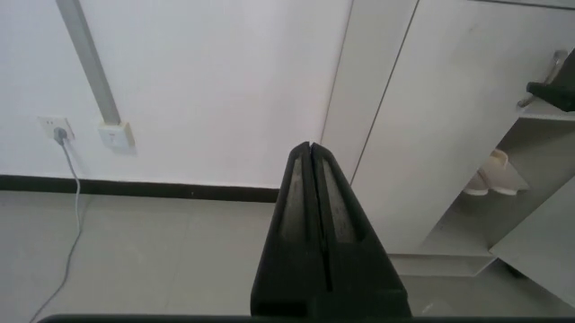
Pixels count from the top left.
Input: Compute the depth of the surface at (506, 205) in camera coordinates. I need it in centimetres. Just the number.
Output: 73.7
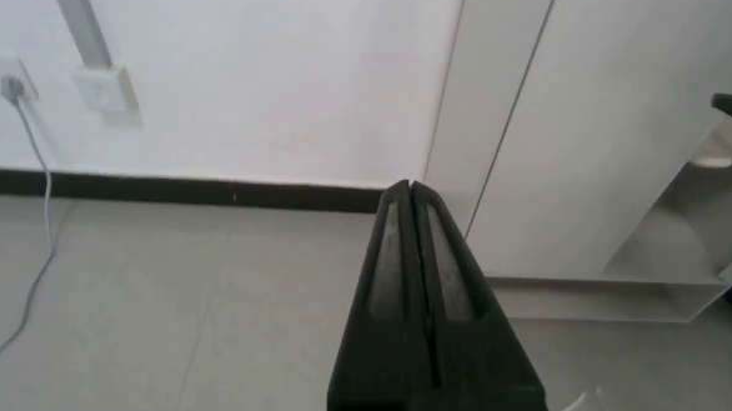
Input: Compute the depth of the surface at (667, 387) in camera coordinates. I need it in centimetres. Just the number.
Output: 66.6
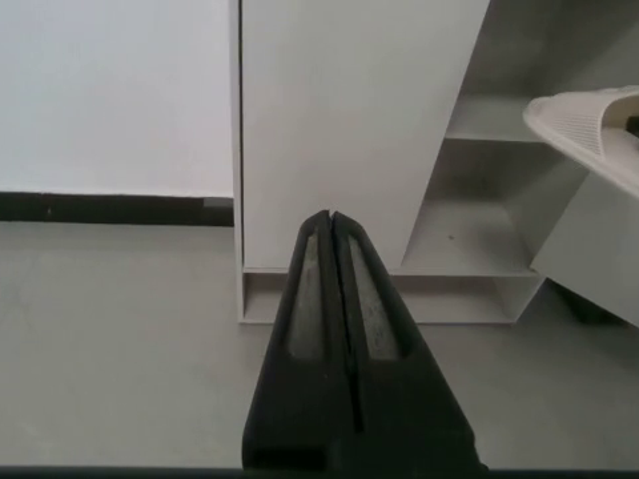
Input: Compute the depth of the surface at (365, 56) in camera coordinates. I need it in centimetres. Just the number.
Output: 44.2
